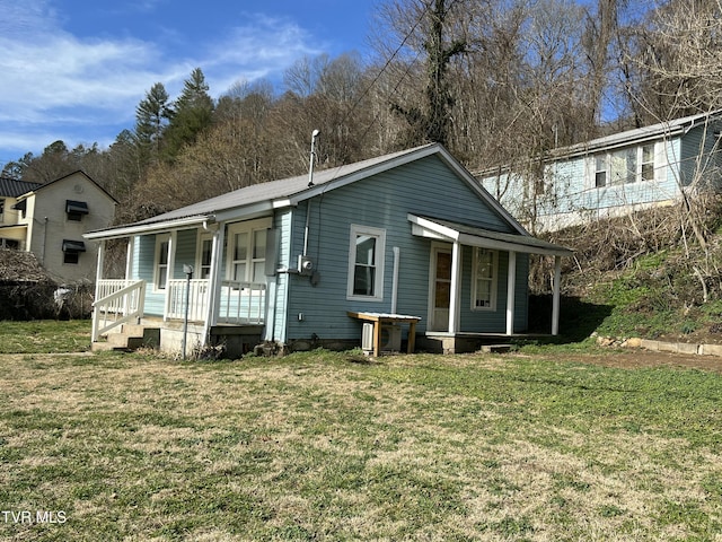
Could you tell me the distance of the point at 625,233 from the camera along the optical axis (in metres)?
17.2

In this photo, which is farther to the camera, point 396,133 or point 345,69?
point 345,69

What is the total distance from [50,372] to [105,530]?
6.39m

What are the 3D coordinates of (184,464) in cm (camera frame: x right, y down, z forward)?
(-131, 144, 426)

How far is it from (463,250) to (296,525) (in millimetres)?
11106

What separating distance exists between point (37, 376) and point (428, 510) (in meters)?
6.77

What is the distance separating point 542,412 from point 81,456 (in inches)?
177

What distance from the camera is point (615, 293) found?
51.5ft

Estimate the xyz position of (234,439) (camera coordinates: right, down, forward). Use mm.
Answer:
(-1097, 1457, 4957)

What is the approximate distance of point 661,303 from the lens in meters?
14.0

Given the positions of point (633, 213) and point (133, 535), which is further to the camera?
point (633, 213)

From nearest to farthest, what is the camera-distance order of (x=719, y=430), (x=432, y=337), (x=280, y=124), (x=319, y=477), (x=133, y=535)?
(x=133, y=535), (x=319, y=477), (x=719, y=430), (x=432, y=337), (x=280, y=124)

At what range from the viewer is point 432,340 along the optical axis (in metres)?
12.3

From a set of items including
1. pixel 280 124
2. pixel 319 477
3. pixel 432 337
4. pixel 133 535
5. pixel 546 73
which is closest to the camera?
pixel 133 535

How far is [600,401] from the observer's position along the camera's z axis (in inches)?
267

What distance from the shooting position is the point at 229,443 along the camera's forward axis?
15.9ft

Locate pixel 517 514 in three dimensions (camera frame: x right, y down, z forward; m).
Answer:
(0.96, 1.49, 3.52)

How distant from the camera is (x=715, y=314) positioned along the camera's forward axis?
41.2 ft

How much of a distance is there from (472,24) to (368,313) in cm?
1798

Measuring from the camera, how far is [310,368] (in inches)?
362

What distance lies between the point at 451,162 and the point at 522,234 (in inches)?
123

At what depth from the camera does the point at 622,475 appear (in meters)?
4.24

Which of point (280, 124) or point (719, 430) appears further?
point (280, 124)
